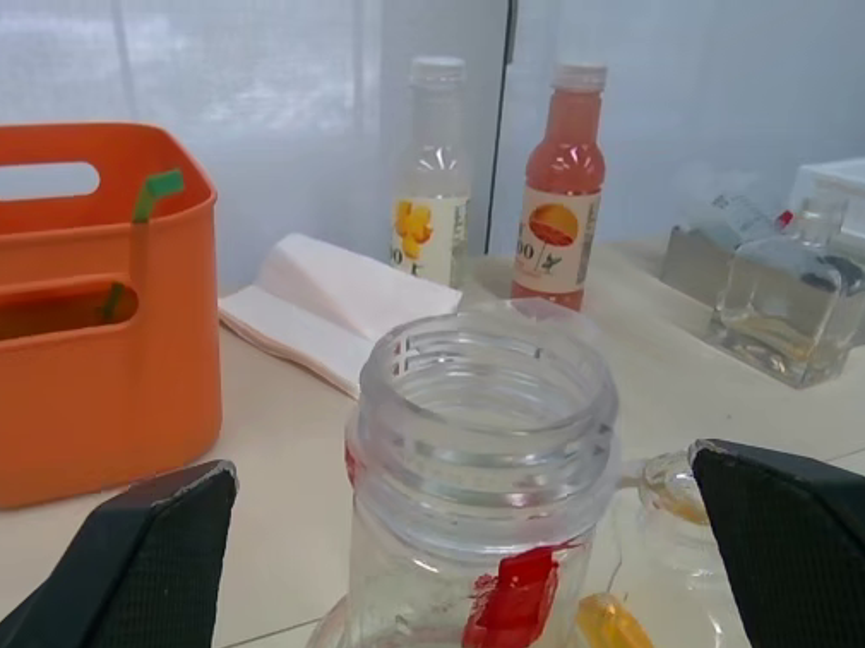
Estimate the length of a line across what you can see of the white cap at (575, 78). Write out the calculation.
Physical size ≈ 3.6 cm
Edges: (555, 78), (605, 78)
Size in the image = 605 - 555 = 50 px
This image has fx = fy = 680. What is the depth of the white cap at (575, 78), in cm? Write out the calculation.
Distance = focal length × physical size / size in the image = 680 × 3.6 / 50 = 49.0 cm
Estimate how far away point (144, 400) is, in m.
0.347
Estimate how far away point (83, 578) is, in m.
0.064
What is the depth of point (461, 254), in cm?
55.0
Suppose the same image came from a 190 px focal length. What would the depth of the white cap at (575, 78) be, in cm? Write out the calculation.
Distance = focal length × physical size / size in the image = 190 × 3.6 / 50 = 13.7 cm
